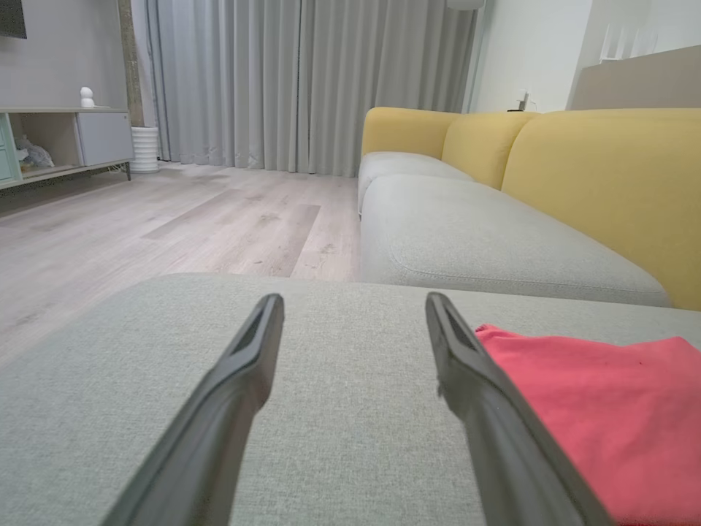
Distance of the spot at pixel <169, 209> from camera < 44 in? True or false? false
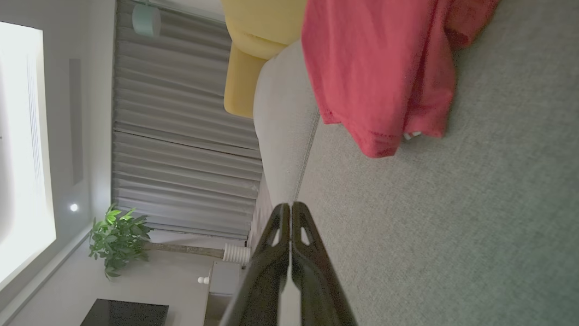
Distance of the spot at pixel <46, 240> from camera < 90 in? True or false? false
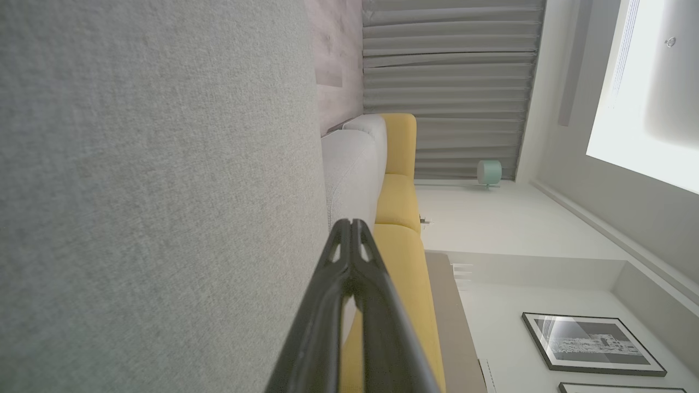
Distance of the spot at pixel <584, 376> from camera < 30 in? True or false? false
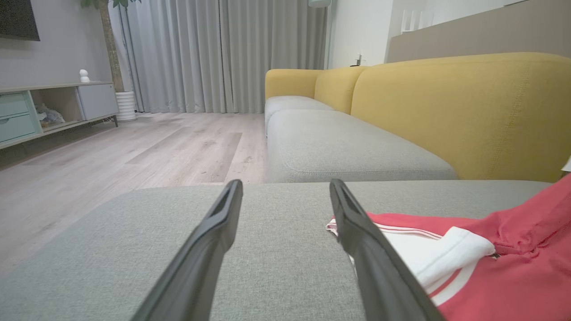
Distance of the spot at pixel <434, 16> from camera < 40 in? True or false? false
